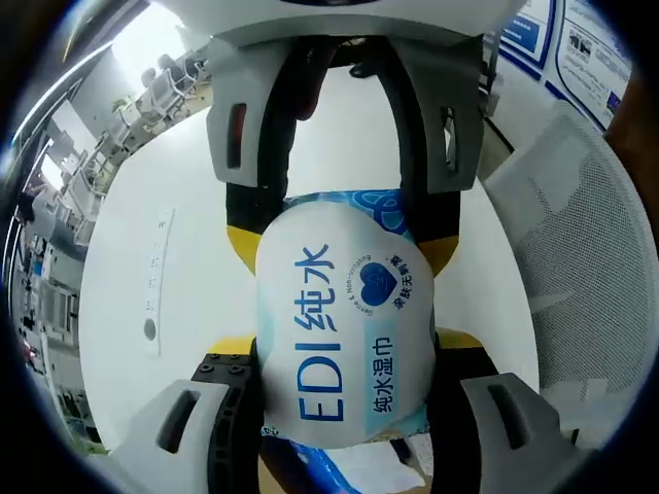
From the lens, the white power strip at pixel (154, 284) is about 11.2 inches away.
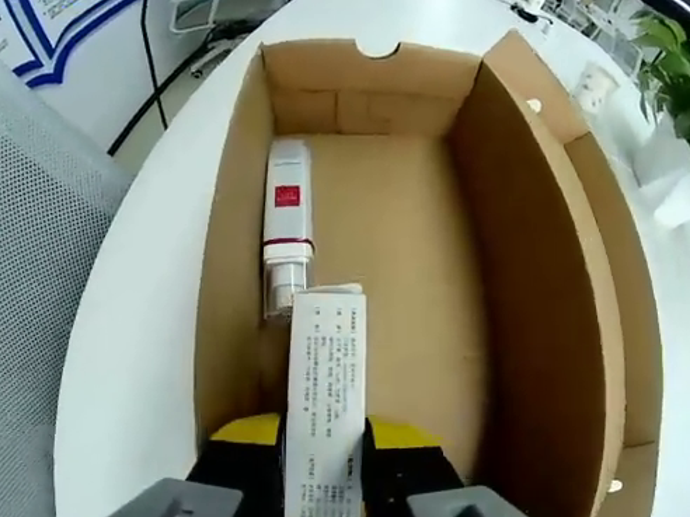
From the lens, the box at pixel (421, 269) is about 7.3 inches away.
